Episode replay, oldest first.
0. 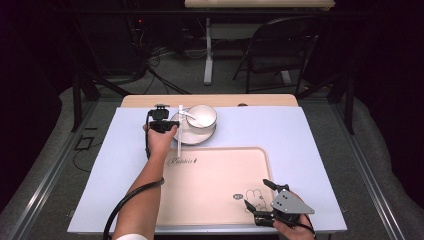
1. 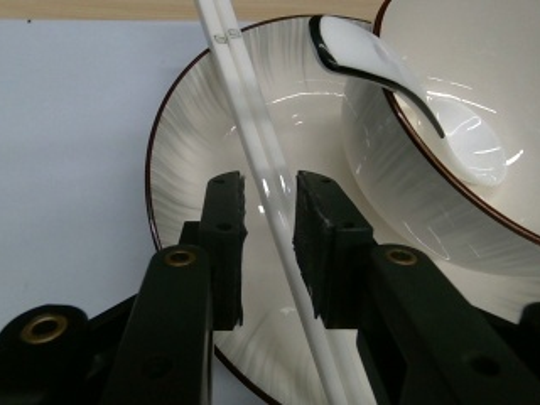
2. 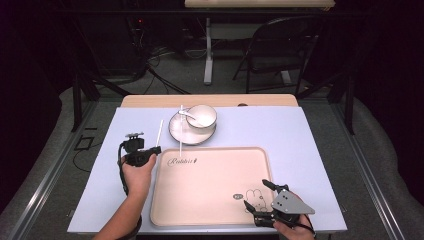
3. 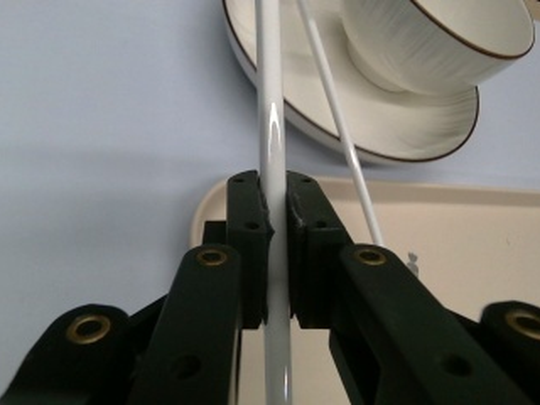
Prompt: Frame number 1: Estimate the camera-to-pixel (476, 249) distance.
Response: 11.3 cm

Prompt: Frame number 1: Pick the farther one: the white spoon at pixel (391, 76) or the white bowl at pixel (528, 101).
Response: the white bowl

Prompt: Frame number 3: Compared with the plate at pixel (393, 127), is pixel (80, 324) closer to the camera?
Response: yes

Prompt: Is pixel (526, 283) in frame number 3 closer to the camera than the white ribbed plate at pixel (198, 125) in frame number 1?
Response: no

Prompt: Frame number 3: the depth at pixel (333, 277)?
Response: 7.9 cm

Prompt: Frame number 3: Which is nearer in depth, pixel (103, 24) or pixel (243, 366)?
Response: pixel (243, 366)

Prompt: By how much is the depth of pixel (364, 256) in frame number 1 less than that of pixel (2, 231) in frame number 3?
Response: 5.5 cm

